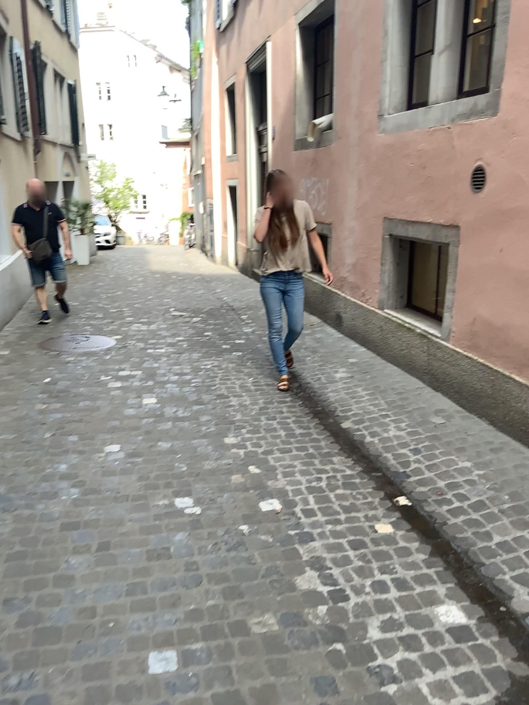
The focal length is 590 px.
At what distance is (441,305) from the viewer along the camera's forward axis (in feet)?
14.3

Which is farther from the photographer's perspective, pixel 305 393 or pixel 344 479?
pixel 305 393

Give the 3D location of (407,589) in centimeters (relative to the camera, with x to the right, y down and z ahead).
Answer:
(56, 96, 230)

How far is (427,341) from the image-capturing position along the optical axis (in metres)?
4.26

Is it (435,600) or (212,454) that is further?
(212,454)

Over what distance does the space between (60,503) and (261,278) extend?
7.69 ft

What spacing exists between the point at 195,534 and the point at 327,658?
0.87m

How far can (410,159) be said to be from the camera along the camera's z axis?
4316 millimetres

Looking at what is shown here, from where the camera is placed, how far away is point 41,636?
1.96 m

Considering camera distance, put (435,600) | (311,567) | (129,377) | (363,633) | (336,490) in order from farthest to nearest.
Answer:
(129,377)
(336,490)
(311,567)
(435,600)
(363,633)

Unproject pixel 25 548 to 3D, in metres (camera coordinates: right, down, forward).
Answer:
(-0.99, 0.84, 2.43)

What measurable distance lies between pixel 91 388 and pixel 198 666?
2897mm

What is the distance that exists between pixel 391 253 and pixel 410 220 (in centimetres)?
59

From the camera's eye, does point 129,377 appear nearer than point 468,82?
No

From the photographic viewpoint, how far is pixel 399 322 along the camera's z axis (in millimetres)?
4785

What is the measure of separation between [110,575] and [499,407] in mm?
2403

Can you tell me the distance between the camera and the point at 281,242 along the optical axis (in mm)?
4348

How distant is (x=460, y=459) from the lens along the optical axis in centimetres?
328

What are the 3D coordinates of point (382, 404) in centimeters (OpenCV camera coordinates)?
(84, 42, 412)

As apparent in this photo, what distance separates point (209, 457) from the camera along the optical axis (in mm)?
3398

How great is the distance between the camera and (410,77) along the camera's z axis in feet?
14.7

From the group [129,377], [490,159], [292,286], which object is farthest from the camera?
[129,377]

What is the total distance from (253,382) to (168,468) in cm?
163
